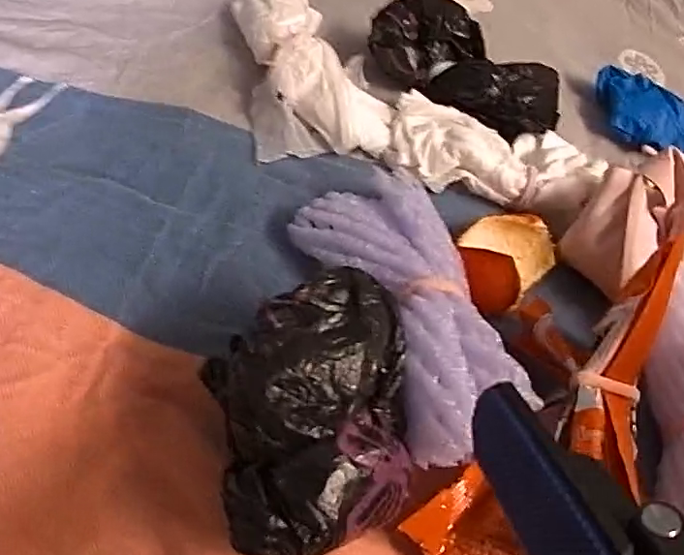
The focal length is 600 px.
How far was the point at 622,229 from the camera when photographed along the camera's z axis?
0.251 meters

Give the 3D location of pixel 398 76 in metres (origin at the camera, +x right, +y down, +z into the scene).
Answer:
(0.035, -0.113, 0.324)

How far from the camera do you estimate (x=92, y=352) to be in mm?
205

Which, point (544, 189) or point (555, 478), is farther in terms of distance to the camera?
point (544, 189)

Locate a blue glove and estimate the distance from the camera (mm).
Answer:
(645, 108), 350 mm

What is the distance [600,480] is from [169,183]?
228mm

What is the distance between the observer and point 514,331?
0.836 ft

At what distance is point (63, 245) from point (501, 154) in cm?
21.1

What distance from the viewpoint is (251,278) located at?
244 mm

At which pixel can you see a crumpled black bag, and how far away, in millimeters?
(309, 414), 160 millimeters

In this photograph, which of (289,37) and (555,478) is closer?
(555,478)

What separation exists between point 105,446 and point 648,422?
22.8 centimetres

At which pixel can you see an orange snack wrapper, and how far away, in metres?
(483, 539), 0.188 metres

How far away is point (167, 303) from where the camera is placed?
0.744ft

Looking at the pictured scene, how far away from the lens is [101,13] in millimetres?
336

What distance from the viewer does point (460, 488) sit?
0.190 m

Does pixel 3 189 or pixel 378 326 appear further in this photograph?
pixel 3 189

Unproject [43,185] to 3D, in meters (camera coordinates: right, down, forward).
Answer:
(-0.134, -0.041, 0.242)

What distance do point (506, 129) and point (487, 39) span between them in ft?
0.396

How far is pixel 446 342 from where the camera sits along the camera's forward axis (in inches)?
7.64
